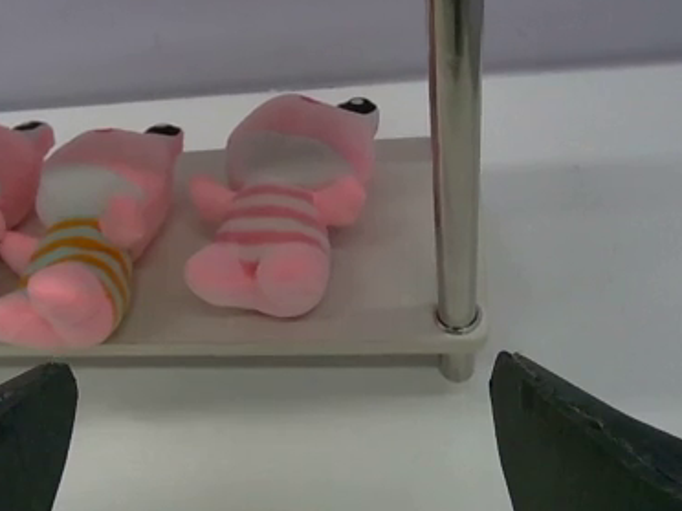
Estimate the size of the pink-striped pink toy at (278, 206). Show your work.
True size ≈ 15.2 cm
Opposite edges: (267, 314), (290, 95)
Size in pixels = √((290 - 267)² + (314 - 95)²) = 220 px
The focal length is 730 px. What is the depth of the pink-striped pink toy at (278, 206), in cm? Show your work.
Depth = focal length × true size / size in pixels = 730 × 15.2 / 220 = 50.4 cm
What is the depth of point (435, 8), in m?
0.296
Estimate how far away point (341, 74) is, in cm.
75.2
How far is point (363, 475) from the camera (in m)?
0.484
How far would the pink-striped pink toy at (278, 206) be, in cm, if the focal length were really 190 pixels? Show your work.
Depth = focal length × true size / size in pixels = 190 × 15.2 / 220 = 13.1 cm
